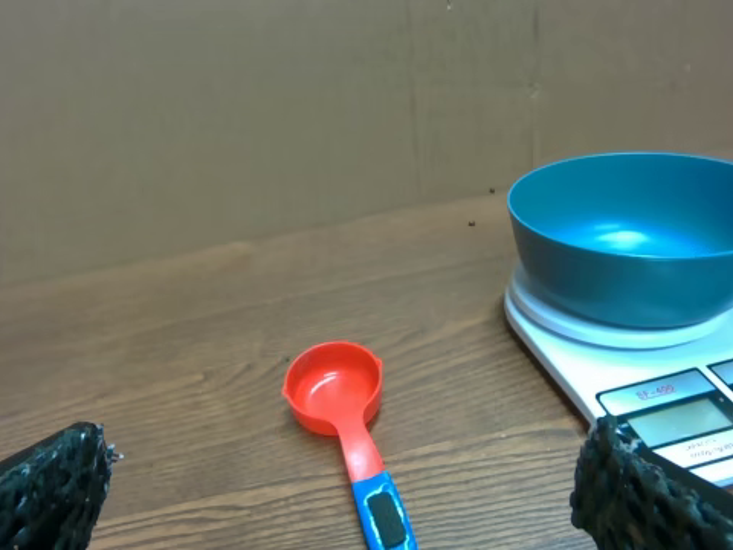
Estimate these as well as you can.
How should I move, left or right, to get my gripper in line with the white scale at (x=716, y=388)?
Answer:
The white scale? right.
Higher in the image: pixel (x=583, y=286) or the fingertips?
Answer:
Pixel (x=583, y=286) is higher in the image.
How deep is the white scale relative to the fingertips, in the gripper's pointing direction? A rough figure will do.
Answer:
That'd be 15cm.
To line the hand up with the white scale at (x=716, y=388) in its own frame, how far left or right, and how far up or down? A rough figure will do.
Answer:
Shift 21cm to the right and 11cm down.
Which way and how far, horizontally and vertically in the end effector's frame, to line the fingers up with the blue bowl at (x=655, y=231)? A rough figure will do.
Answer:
It's 24cm to the right and 7cm down in the gripper's frame.
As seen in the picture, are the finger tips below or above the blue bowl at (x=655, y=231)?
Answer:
In the picture, the finger tips are below the blue bowl at (x=655, y=231).
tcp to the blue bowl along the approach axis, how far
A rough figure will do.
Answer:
29cm more.
